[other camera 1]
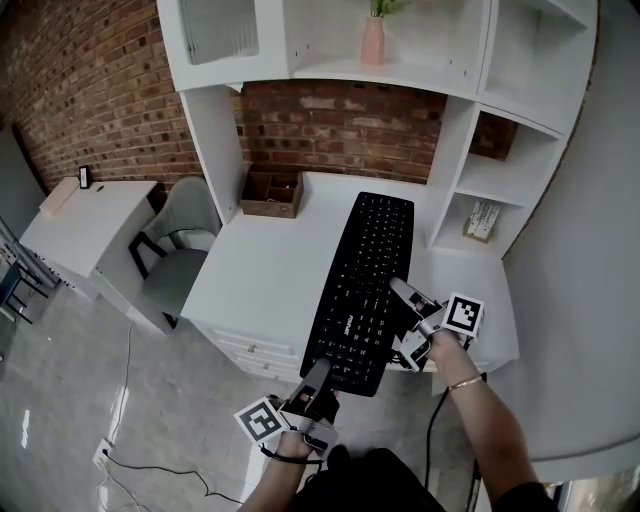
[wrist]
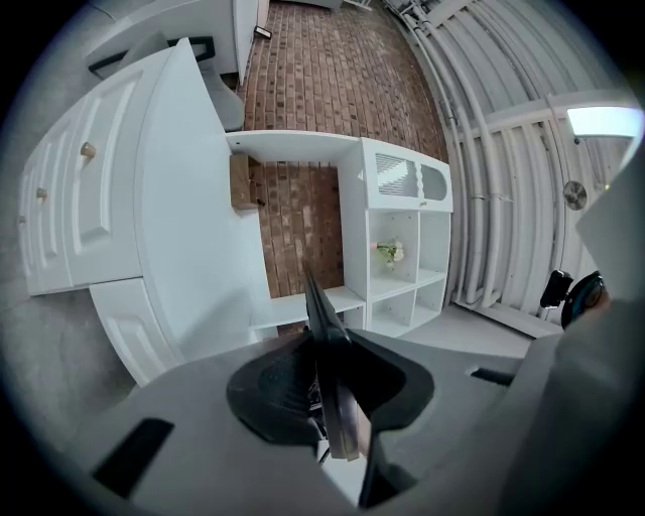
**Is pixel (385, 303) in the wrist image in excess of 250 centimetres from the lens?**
No

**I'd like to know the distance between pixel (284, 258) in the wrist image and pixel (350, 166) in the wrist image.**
59.2 centimetres

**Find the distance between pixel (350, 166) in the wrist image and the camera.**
65.7 centimetres

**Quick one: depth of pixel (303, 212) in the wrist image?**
84.2 centimetres

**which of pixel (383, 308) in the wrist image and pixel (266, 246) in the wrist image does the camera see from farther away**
Pixel (383, 308) in the wrist image

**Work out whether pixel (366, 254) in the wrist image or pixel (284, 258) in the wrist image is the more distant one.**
Pixel (284, 258) in the wrist image

